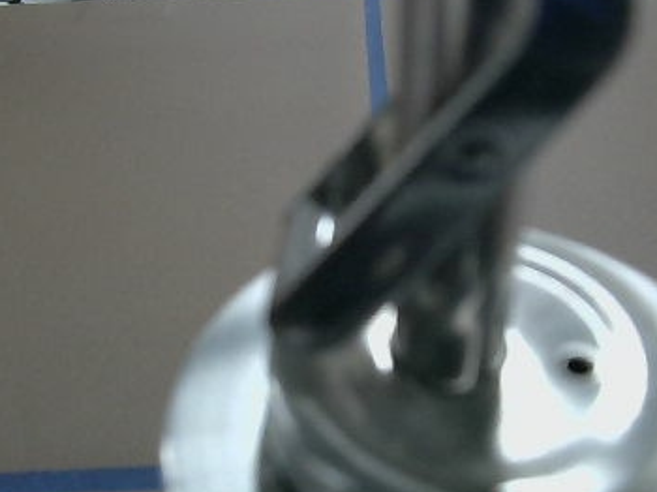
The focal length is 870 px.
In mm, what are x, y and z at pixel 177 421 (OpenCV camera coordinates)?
(-27, 32, 155)

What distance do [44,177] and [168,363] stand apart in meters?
0.154

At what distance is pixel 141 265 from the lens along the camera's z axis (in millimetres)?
379

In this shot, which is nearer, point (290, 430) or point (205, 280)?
point (290, 430)

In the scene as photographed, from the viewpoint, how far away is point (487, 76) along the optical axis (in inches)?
4.12

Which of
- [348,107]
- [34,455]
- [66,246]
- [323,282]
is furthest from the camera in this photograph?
[348,107]

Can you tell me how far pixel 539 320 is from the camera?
0.149 meters

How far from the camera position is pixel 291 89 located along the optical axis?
1.623 feet

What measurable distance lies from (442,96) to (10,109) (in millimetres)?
432

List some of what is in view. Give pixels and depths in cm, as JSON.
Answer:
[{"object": "metal spout", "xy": [455, 173], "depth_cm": 11.2}]

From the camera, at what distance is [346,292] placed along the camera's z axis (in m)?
0.125

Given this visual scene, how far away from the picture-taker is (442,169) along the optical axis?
0.368 ft

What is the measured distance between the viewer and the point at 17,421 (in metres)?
0.314

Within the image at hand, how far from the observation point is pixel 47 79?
0.518m

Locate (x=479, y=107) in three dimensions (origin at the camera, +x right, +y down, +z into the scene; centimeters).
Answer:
(1.9, -1.7, 10.7)

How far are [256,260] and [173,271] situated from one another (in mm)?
36

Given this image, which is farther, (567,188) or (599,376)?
(567,188)

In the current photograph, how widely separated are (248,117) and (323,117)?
0.134 feet
